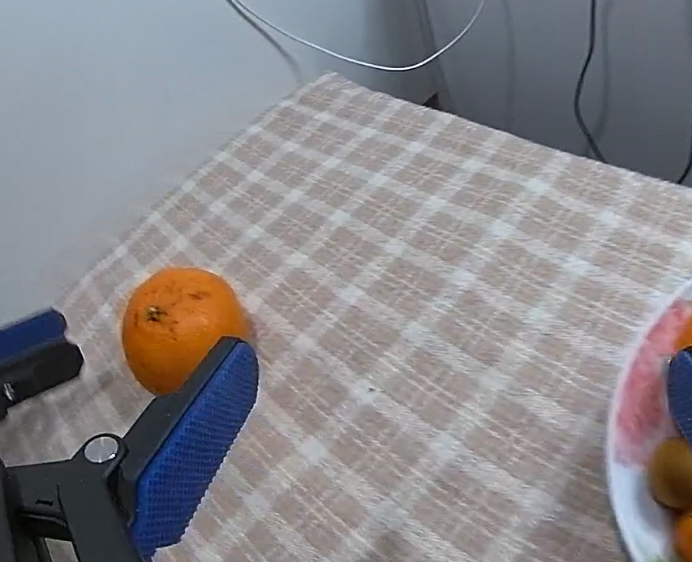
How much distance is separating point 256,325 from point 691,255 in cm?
24.4

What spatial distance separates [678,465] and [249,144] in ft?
1.243

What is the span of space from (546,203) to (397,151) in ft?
0.390

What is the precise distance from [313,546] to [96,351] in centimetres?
20.7

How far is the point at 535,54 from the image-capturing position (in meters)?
0.449

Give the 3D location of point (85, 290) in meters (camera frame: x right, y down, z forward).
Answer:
(-0.210, 0.015, 0.363)

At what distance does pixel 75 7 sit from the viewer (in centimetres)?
28.7

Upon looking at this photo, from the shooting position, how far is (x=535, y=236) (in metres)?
0.258

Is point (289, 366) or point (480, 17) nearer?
point (289, 366)

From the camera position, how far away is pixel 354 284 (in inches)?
11.18

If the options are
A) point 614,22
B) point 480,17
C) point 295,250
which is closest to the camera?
point 295,250

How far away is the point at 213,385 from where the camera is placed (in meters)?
0.100

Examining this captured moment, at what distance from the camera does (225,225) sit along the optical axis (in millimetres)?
354

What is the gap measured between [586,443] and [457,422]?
5.7 centimetres

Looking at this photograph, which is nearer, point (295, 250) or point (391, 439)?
point (391, 439)

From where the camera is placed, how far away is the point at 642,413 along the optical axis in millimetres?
159

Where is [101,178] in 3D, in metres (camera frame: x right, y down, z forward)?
(-0.201, -0.073, 0.365)

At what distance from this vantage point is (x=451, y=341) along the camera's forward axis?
0.788 feet

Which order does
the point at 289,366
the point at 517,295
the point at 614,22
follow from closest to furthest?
the point at 517,295, the point at 289,366, the point at 614,22

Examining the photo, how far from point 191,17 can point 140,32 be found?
0.046 m

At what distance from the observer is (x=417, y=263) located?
10.89 inches

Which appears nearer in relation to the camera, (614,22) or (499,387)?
(499,387)

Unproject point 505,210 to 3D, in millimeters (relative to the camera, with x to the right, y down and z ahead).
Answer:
(91, -40, 275)
